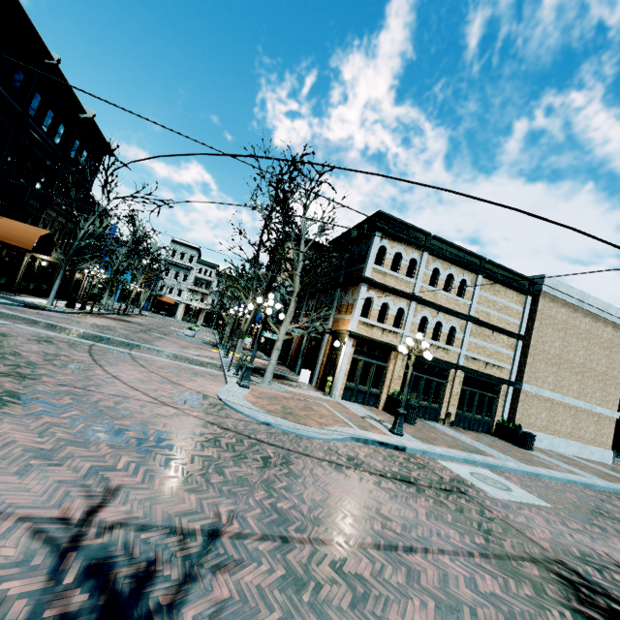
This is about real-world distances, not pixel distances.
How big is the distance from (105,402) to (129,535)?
4.26 meters

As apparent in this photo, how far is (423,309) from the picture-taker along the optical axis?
55.3 feet

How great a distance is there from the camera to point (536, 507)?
7.72 m

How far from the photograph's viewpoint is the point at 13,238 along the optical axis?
15.8m

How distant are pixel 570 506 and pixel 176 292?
59606 millimetres

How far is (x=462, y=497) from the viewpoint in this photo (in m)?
6.93

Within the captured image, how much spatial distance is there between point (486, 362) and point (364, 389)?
312 inches

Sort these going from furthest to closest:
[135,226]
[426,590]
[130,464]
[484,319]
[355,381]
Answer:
[135,226] > [484,319] > [355,381] > [130,464] > [426,590]

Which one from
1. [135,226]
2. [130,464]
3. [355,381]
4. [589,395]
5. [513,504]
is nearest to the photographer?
[130,464]

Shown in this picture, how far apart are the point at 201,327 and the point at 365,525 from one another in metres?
53.8

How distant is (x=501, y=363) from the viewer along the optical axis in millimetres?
18422

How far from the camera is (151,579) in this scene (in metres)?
2.73

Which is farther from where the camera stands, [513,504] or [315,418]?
[315,418]

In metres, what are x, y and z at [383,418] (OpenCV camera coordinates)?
(3.17, 4.73, 13.45)

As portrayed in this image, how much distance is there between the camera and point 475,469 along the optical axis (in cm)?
966

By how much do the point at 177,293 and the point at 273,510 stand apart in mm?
59207

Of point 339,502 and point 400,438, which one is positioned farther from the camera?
point 400,438

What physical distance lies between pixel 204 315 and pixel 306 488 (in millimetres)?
57657

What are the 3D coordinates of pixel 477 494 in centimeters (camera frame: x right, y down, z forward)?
(399, 441, 741)

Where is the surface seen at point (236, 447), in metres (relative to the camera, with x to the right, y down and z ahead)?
(-1.47, 2.75, 6.23)

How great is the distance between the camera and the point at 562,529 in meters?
6.70

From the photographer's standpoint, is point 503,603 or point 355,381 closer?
point 503,603

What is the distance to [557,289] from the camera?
19719 mm
